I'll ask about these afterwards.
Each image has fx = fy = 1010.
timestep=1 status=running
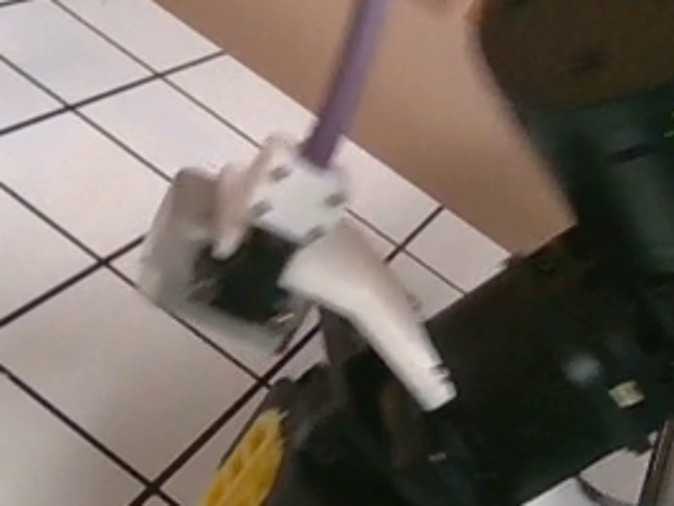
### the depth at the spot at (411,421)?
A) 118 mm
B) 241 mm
B)

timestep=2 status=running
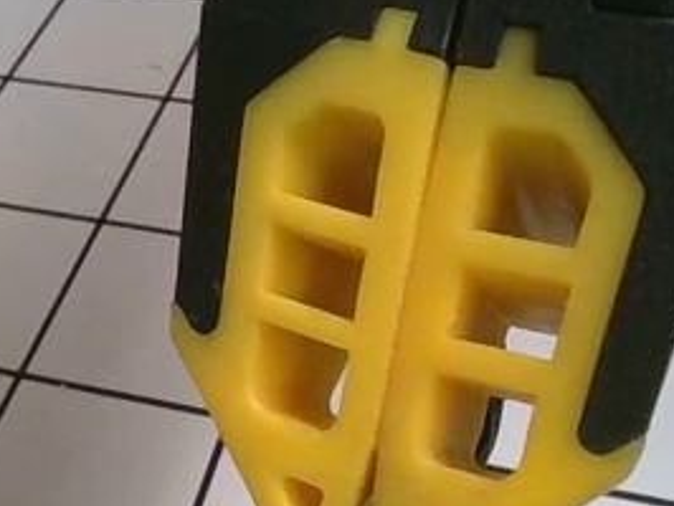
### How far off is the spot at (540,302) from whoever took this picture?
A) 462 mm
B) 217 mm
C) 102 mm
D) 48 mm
C)

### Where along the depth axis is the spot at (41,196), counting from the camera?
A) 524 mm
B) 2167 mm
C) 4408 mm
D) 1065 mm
A)

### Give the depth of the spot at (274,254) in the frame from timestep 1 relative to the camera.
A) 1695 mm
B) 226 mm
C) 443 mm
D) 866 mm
B)

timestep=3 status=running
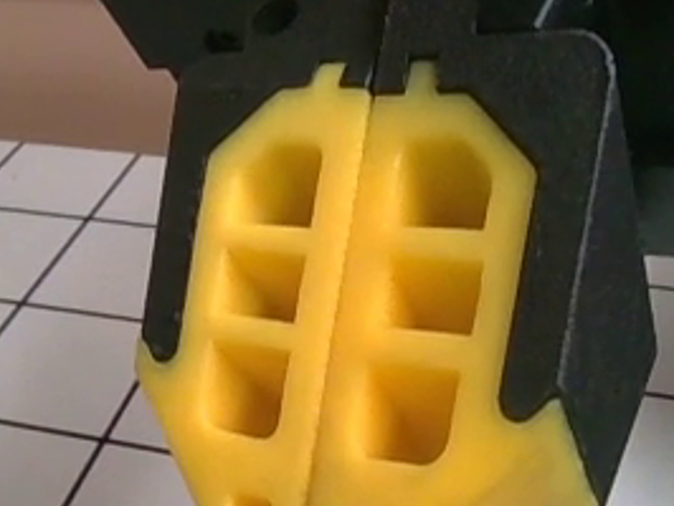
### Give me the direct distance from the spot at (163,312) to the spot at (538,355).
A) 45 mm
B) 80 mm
A)

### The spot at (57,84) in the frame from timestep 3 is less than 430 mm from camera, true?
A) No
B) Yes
A)

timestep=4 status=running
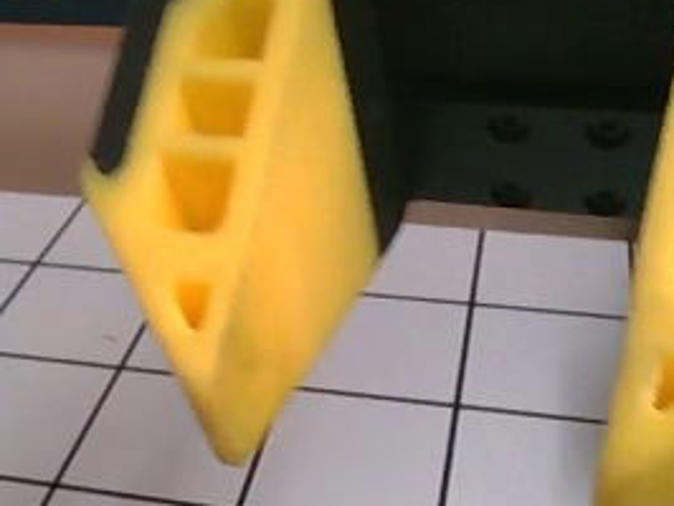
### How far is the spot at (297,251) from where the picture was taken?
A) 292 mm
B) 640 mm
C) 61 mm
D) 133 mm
D)

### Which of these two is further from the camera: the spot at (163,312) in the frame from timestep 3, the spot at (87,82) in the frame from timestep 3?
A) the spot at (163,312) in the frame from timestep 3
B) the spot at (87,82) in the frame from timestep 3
B)

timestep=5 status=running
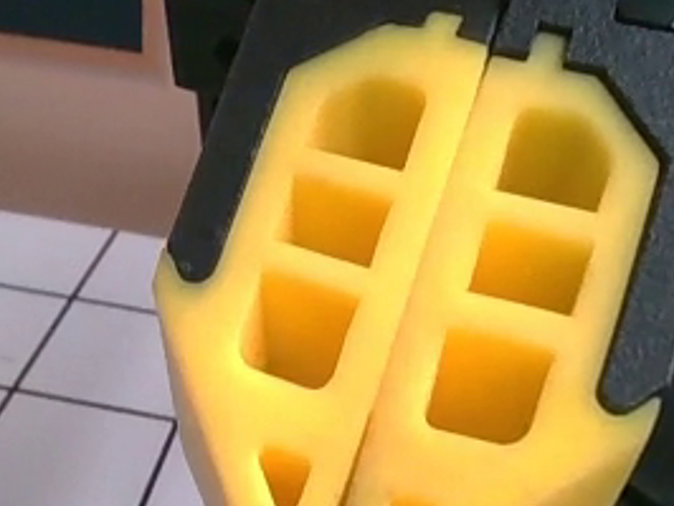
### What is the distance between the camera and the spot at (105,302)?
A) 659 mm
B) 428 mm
A)

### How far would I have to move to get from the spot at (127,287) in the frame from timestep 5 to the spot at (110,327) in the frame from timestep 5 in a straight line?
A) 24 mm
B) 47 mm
B)

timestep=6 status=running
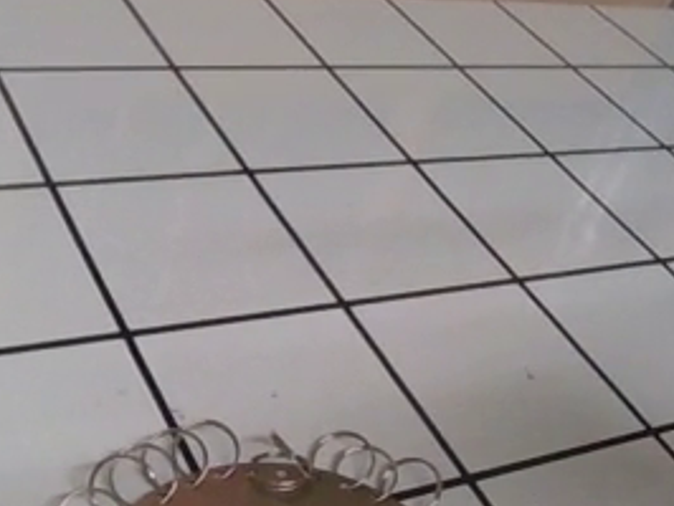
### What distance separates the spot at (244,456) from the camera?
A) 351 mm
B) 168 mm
A)

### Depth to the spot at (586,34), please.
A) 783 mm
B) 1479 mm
A)

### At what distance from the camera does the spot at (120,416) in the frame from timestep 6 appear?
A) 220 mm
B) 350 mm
B)

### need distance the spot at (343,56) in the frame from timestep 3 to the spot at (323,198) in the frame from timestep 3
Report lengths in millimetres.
18 mm.

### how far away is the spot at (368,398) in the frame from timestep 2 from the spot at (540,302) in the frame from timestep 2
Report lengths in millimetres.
20 mm.

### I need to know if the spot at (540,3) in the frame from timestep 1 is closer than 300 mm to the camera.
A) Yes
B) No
A)

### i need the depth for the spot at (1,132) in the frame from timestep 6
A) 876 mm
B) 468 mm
B)

